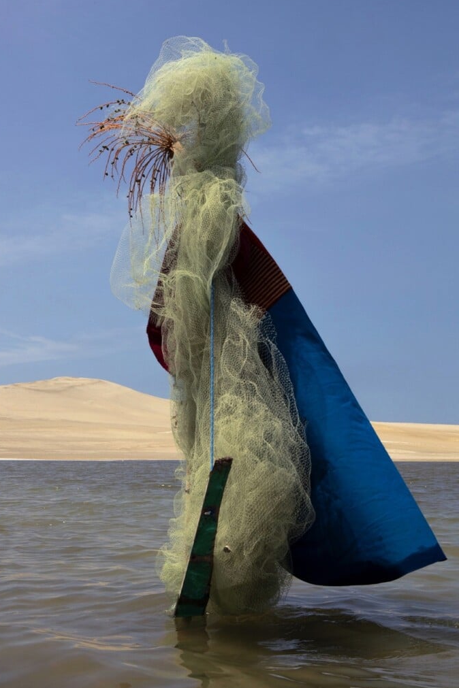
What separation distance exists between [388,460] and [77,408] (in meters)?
40.6

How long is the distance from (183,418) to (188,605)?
2.98 feet

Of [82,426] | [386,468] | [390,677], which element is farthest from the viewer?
[82,426]

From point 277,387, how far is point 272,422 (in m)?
0.23

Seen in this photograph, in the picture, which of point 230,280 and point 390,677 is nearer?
point 390,677

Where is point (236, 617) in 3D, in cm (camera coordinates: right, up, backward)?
(4, -135, -386)

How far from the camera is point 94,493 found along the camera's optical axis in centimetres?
1195

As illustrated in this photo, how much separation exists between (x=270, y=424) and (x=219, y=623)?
3.58 ft

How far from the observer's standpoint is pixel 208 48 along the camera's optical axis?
3935mm

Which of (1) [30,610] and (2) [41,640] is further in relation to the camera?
(1) [30,610]

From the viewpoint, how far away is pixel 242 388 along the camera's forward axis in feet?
11.7

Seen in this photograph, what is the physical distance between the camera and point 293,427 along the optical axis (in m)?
3.58

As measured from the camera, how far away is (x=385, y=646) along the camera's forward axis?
359cm

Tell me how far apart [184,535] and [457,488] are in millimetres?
10809

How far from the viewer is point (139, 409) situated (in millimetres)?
45178

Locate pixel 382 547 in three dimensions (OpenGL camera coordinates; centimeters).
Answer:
(69, -92, -351)

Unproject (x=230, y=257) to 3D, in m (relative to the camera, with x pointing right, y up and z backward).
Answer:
(0.01, 0.42, -3.75)

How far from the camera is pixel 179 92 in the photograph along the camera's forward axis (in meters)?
3.77

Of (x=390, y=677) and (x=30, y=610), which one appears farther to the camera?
(x=30, y=610)

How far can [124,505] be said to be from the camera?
9.94 meters

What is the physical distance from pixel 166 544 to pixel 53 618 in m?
0.68

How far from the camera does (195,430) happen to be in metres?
3.93

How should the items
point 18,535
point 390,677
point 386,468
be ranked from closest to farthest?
point 390,677 → point 386,468 → point 18,535
